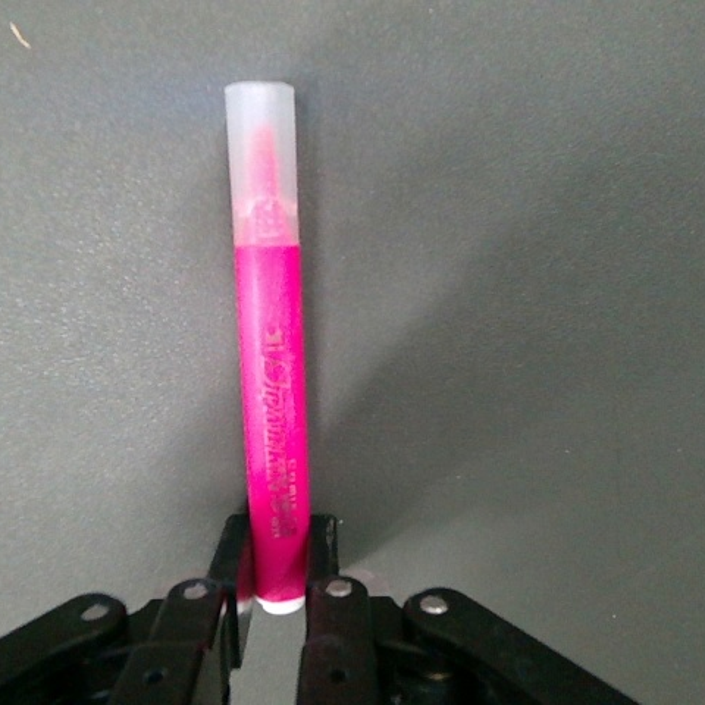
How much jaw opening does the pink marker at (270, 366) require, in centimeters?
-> 1.6 centimeters
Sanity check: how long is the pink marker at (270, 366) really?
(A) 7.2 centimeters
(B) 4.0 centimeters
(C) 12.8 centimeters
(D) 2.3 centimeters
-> C
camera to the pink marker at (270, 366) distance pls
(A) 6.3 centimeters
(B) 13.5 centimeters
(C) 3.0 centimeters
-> B
